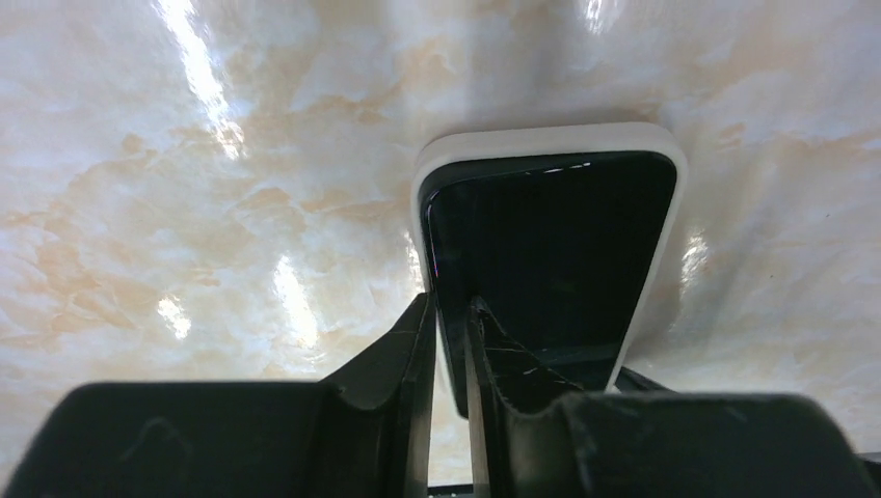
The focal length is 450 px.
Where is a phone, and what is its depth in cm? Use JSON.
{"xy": [545, 202], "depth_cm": 12.7}
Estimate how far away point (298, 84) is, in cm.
11.1
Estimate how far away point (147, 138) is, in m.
0.12
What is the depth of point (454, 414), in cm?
23.7
